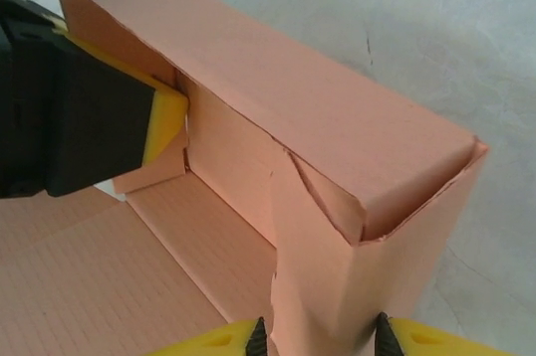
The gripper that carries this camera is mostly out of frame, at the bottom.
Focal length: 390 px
<question>Report the depth value at the paper box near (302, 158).</question>
<answer>roughly 7 centimetres</answer>
<question>how much do i slide the jaws over and up or down so they're lined up on the paper box</question>
<answer>left by 0 centimetres / up by 5 centimetres</answer>
